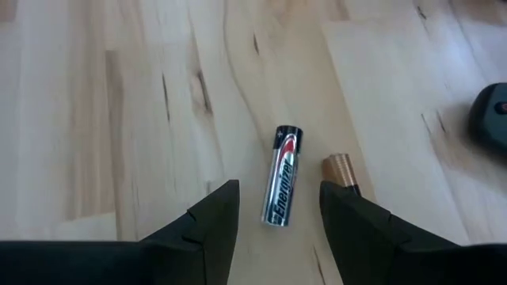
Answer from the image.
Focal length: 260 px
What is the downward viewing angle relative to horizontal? 74°
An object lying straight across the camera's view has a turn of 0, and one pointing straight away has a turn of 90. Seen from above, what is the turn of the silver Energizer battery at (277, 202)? 80°
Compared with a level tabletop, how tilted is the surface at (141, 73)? 0°
